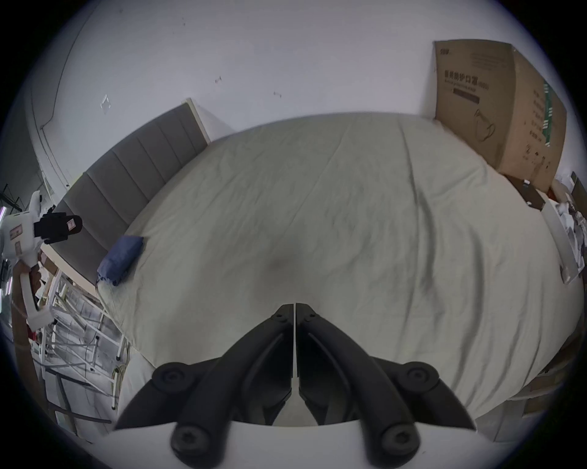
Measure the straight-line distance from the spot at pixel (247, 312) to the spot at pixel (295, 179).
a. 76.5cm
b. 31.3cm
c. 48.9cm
b
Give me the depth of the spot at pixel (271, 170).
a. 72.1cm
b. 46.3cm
b
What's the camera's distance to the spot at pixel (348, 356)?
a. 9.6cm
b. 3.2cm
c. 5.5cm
c
